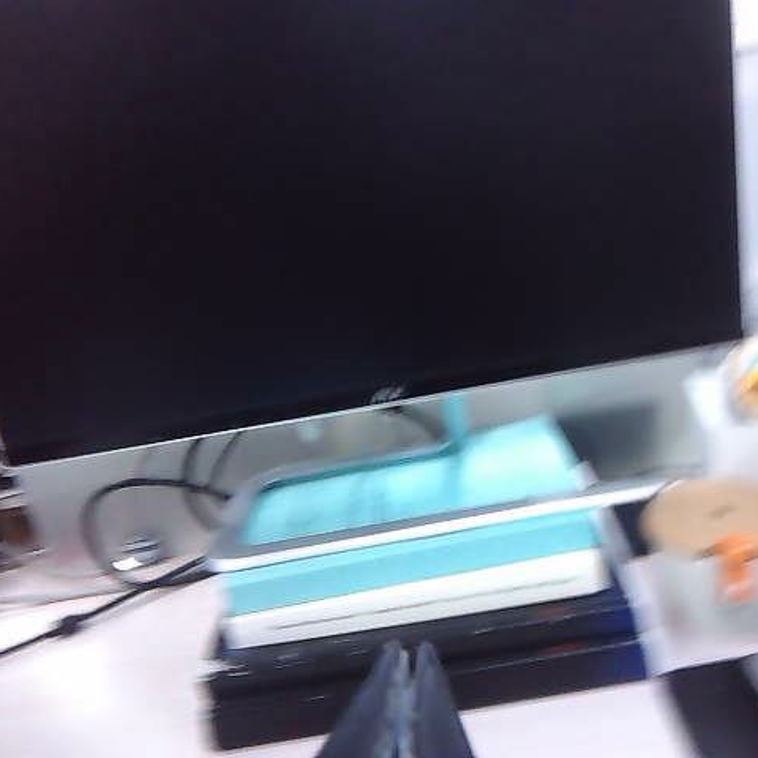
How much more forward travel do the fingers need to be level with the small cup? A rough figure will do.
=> For the fingertips to be even with the small cup, the arm must advance 27 cm.
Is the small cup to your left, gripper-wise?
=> No.
